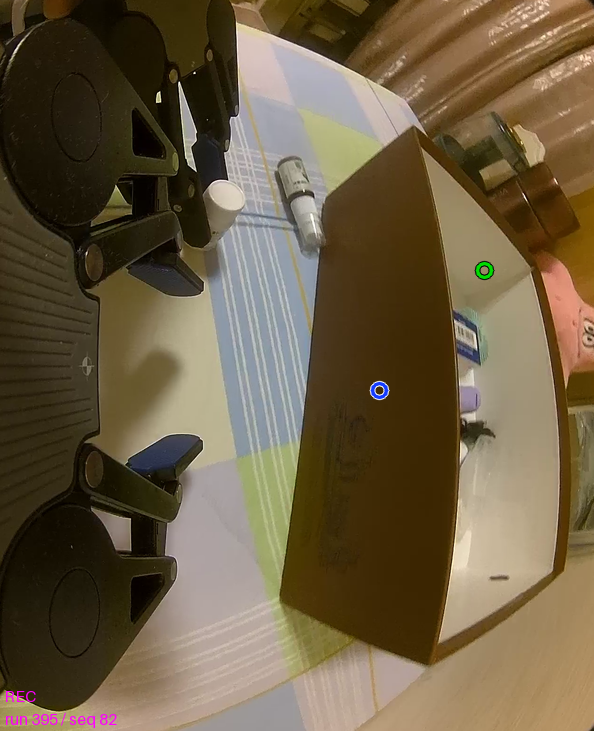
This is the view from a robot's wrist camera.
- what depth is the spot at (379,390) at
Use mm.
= 179
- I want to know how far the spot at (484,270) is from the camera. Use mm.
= 363
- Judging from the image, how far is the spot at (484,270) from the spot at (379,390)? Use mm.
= 284
